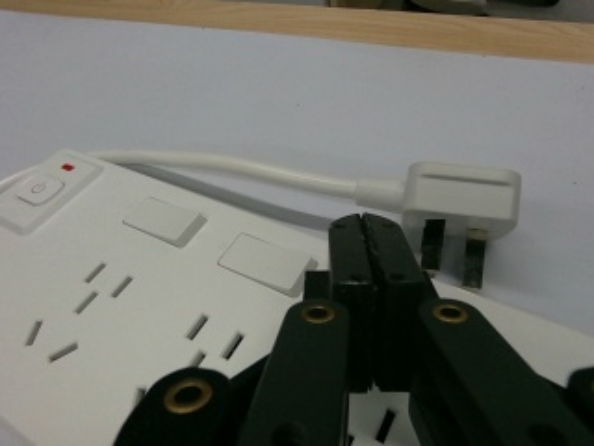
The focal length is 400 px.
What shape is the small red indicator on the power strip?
The small red indicator is rectangular.
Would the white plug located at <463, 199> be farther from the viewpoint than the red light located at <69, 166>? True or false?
False.
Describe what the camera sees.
A white power strip with sockets and switches lies on a pale surface, with a white cable and plug behind it. A black gripper reaches in from the bottom of the view with its fingers together. A strip of light wood runs along the top.
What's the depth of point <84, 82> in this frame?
10.9 in.
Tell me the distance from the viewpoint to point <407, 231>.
5.8 in.
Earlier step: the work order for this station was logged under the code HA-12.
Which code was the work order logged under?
HA-12
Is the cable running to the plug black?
No, the cable is white.
